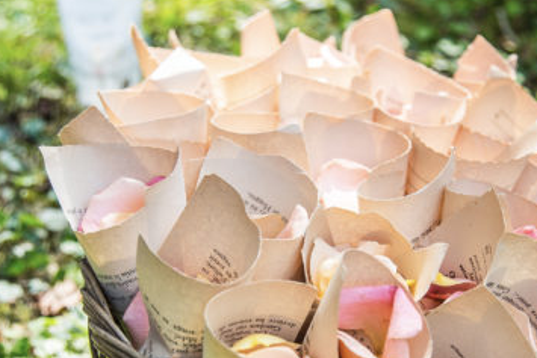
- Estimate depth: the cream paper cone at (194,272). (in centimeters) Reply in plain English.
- Along the camera's viewing axis, the cream paper cone at (194,272) is 75.1 centimeters out.
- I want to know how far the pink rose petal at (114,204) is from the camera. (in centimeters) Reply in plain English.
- The estimated depth of the pink rose petal at (114,204) from the camera is 76.2 centimeters.
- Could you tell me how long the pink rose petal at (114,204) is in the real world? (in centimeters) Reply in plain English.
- Measured end to end, the pink rose petal at (114,204) is approximately 5.1 centimeters.
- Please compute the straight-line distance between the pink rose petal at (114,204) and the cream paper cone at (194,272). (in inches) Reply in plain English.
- The segment joining the pink rose petal at (114,204) and the cream paper cone at (194,272) has a length of 2.7 inches.
